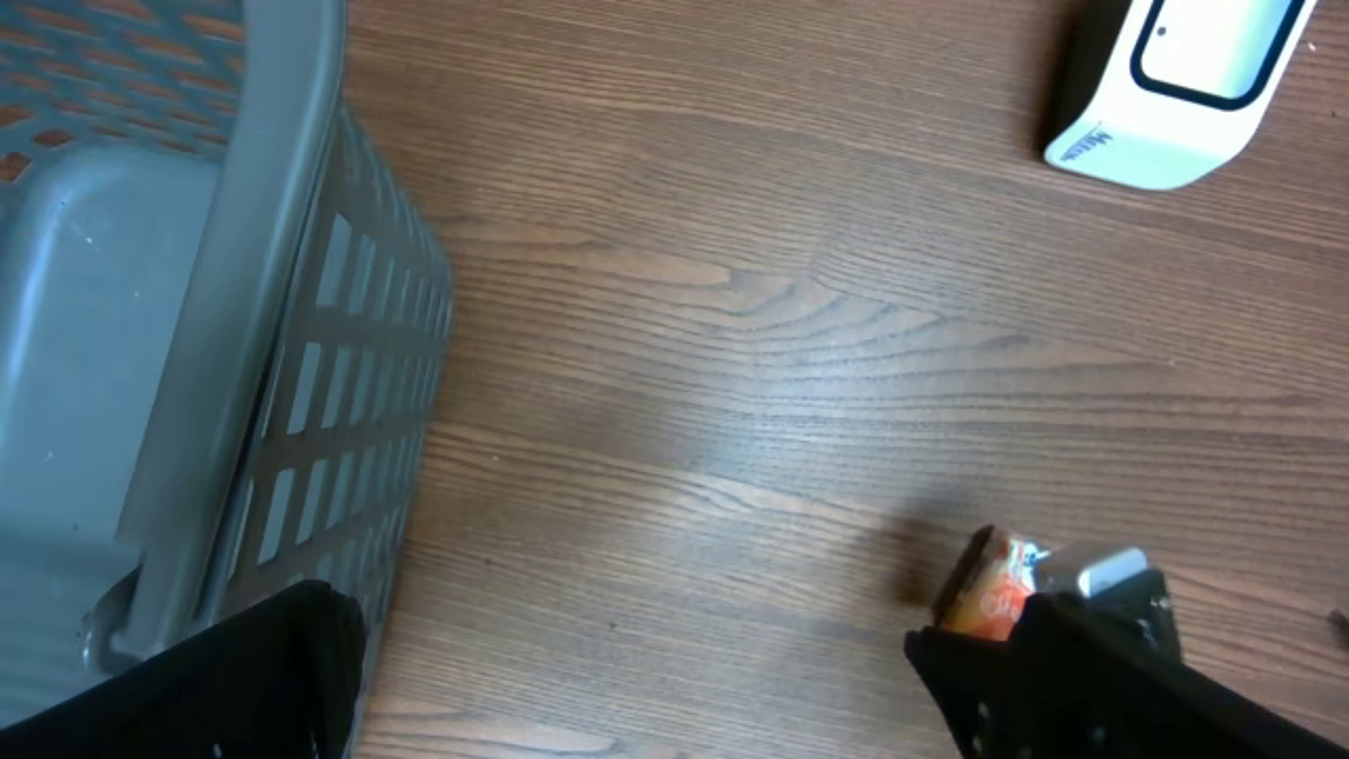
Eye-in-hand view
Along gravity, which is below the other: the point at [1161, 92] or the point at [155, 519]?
point at [1161, 92]

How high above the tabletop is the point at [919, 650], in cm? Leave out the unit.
5.3

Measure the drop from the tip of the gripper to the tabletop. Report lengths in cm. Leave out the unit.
30.9

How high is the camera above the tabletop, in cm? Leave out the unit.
40.5

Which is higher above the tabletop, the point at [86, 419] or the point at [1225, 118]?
point at [1225, 118]

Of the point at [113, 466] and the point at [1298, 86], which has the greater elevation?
point at [113, 466]

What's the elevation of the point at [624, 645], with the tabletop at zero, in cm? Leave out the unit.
0.0

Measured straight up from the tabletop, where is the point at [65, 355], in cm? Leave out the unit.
2.7

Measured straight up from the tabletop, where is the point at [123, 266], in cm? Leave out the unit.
2.6

